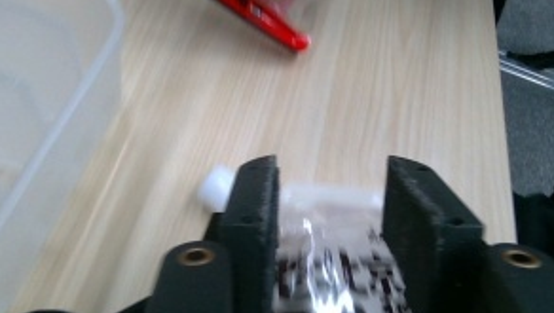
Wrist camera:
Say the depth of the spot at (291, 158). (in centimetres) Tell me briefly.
Close to 19.8 cm.

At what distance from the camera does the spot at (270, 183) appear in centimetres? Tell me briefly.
Roughly 9.4 cm from the viewpoint.

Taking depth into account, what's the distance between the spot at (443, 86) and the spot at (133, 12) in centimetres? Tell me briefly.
Roughly 18.2 cm.

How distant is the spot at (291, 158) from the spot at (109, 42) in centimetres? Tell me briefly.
Somewhere around 10.8 cm.

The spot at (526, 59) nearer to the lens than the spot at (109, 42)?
No.

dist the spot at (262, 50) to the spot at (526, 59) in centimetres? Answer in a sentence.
That's roughly 143.3 cm.

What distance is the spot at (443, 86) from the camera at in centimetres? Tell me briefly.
Roughly 24.2 cm.

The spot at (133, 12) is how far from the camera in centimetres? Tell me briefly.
About 23.1 cm from the camera.

